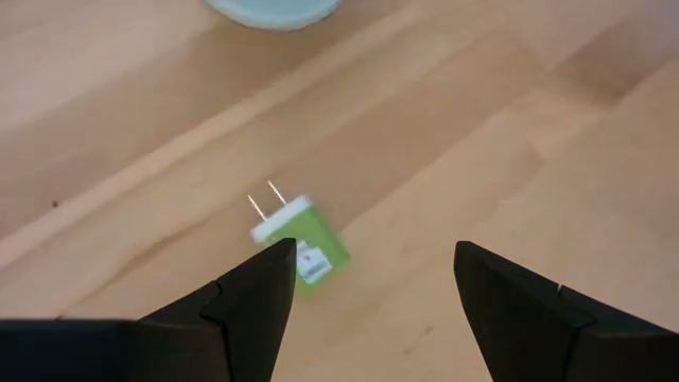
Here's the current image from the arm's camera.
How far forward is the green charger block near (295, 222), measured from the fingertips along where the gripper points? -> 0.045 meters.
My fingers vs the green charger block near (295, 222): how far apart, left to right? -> Left: 0.032 meters.
